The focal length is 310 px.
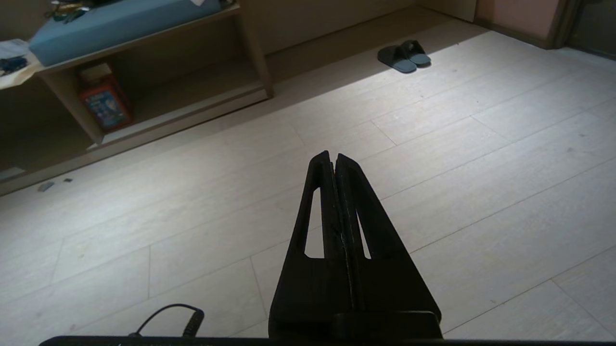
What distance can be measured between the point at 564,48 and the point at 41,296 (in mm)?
2183

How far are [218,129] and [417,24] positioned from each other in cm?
130.9

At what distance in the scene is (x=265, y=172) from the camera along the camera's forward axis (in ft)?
3.744

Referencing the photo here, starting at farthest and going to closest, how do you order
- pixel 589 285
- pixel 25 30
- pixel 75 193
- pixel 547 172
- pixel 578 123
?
pixel 25 30
pixel 75 193
pixel 578 123
pixel 547 172
pixel 589 285

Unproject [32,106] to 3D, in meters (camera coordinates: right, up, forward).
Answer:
(-1.443, 0.345, 1.601)

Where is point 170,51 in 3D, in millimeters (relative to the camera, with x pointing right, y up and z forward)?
(-752, 656, 1668)

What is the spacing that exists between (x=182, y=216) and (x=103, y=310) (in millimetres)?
339

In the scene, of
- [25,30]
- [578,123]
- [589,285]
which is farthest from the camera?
[25,30]

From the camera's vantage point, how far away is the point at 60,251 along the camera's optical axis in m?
1.041

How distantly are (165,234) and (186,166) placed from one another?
339mm

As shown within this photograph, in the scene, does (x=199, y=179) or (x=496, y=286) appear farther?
(x=199, y=179)

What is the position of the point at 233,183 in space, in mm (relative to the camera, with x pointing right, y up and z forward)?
(-277, -39, 1129)

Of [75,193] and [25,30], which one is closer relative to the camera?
[75,193]

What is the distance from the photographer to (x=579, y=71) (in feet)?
3.989

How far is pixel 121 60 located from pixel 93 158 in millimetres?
565

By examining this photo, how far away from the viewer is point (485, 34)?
5.224ft

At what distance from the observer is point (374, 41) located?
5.818 feet

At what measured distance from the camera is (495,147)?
1.012 meters

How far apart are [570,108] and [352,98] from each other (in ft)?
2.613

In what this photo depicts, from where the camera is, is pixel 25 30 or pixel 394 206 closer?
pixel 394 206

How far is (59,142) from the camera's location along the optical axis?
4.795 ft

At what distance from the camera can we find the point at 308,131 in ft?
4.181

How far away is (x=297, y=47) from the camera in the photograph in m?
1.916
